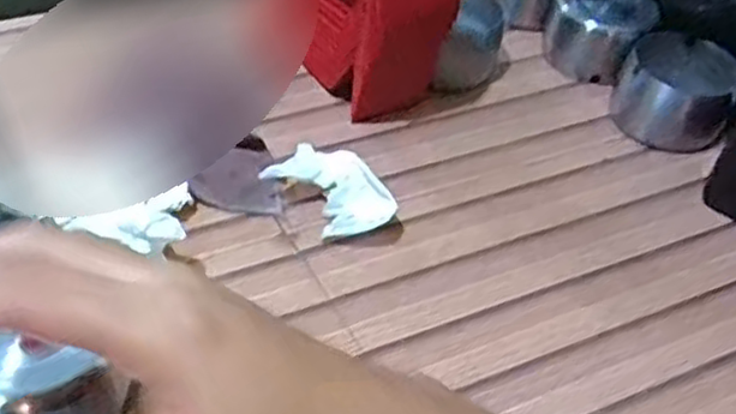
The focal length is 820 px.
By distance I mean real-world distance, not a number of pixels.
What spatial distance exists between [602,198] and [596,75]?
0.144 metres

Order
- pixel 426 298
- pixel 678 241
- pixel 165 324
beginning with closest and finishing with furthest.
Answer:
pixel 165 324
pixel 426 298
pixel 678 241

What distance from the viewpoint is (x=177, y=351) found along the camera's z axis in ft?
0.724

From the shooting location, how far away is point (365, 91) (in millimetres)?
587

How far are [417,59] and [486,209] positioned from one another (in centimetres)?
11.4

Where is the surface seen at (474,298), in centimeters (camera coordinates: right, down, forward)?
(6.4, 5.7, 50.3)

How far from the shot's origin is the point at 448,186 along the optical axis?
58.3 centimetres

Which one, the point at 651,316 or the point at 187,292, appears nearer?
the point at 187,292

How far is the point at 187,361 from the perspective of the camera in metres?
0.222

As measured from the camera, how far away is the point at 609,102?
66.1 cm

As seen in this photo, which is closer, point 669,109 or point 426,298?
point 426,298

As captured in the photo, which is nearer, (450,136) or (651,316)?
(651,316)

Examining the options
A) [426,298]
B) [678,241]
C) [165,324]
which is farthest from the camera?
[678,241]

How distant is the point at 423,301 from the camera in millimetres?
495

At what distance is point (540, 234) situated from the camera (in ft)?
1.794

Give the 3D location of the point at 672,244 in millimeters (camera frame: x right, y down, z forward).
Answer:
(201, 27, 565)

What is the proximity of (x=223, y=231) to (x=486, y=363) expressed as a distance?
0.608 ft

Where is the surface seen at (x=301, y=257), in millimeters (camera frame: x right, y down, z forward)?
(-42, 33, 509)

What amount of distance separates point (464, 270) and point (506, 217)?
0.208ft

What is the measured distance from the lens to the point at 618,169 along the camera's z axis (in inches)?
24.11

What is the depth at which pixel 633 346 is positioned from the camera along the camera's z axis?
19.24 inches

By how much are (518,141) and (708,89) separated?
0.519ft

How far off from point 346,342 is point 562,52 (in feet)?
1.155
